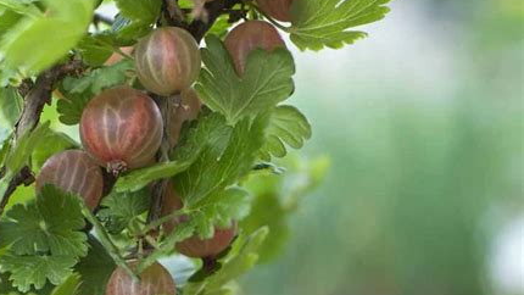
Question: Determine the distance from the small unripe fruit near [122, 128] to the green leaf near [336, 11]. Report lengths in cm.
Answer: 6.9

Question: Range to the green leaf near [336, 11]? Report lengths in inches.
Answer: 16.1

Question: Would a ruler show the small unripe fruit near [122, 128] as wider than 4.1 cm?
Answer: No.

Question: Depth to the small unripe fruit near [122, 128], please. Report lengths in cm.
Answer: 39.5

